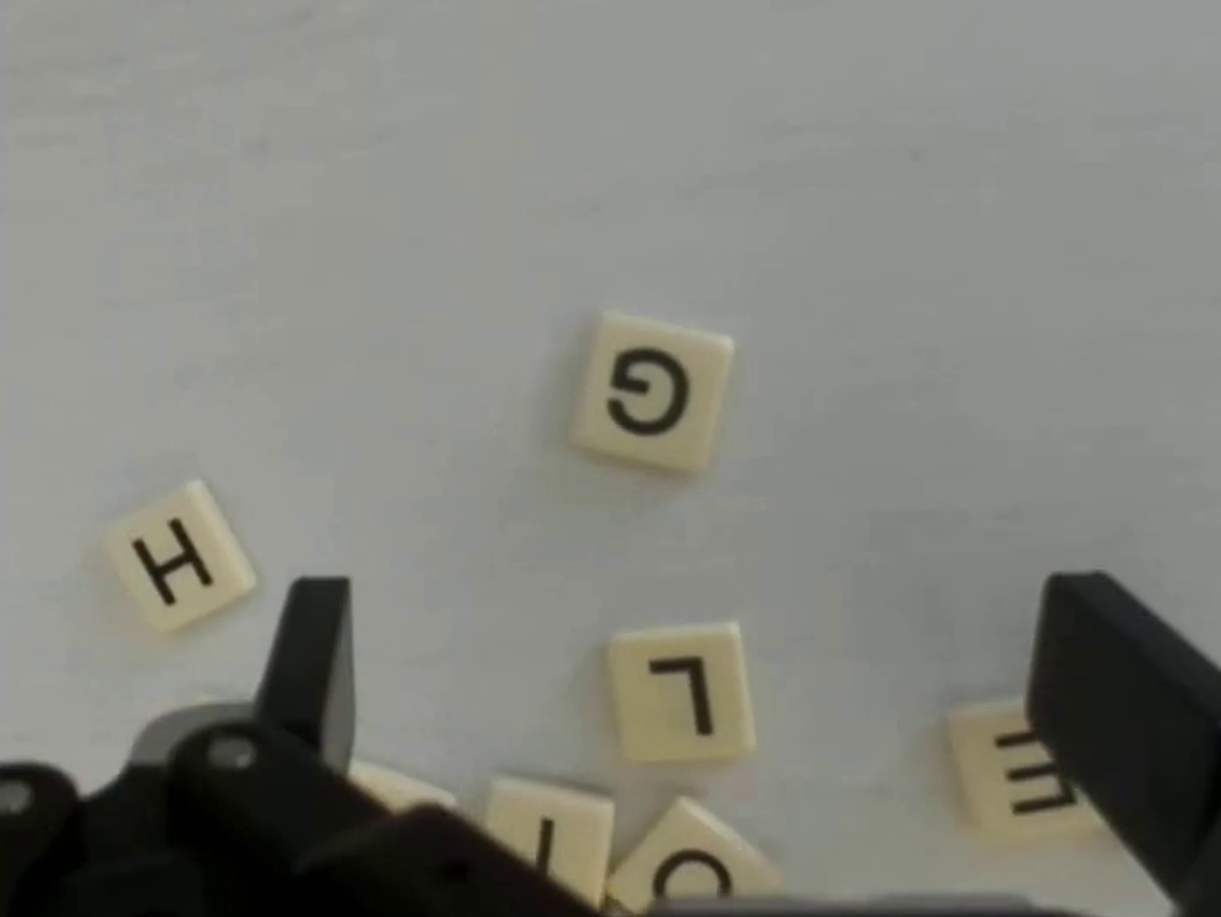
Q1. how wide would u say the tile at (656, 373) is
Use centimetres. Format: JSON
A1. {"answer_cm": 1.9}

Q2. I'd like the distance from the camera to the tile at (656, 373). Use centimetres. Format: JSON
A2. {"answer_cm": 17.3}

